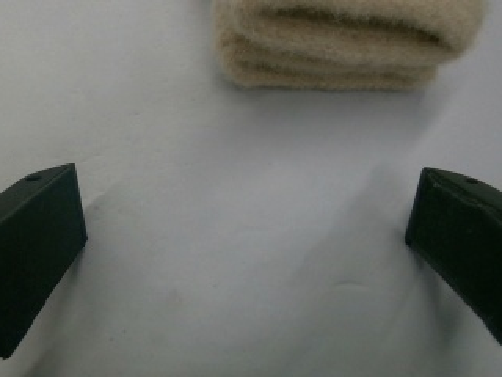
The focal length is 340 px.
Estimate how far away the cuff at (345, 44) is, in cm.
10.0
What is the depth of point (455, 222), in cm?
7.3
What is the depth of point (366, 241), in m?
0.099
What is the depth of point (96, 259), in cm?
9.4
